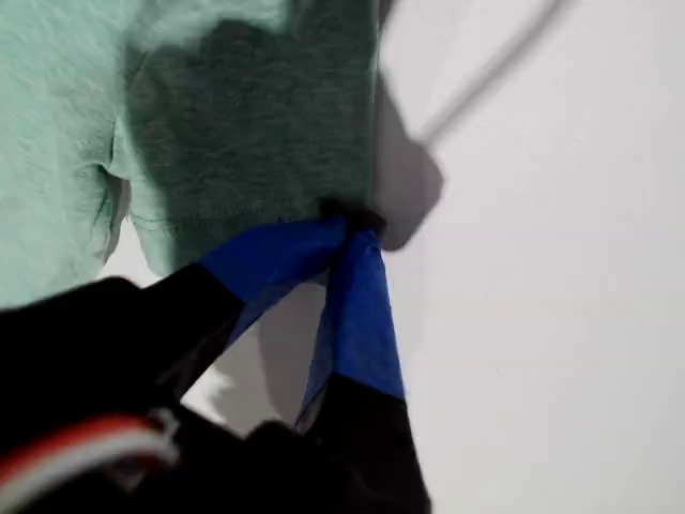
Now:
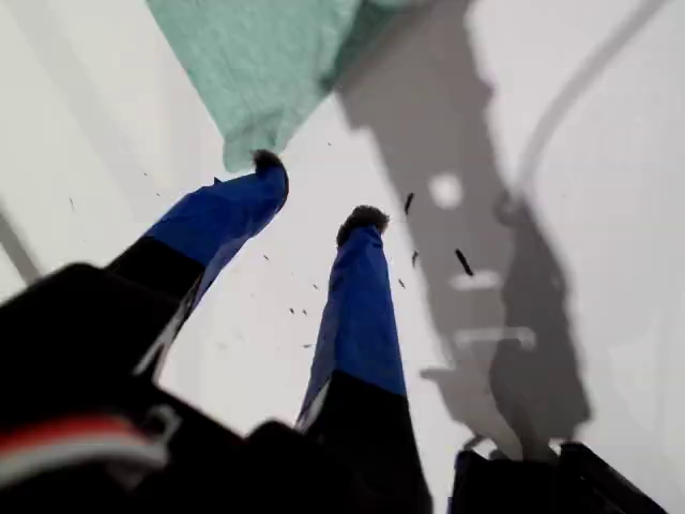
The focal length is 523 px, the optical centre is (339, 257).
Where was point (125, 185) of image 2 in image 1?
out of view
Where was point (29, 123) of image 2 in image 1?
out of view
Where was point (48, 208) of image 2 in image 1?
out of view
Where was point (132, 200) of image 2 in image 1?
out of view
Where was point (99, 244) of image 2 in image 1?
out of view
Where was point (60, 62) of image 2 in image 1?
out of view
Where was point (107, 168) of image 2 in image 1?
out of view
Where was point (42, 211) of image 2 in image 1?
out of view
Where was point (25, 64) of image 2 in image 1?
out of view
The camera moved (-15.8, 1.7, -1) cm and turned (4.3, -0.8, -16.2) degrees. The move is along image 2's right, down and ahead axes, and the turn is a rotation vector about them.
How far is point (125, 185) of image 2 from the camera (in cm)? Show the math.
Match in image 1: out of view, so can't triangulate
Estimated depth ≈ 33.5 cm
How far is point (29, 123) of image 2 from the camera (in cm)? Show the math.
Match in image 1: out of view, so can't triangulate
Estimated depth ≈ 34.5 cm
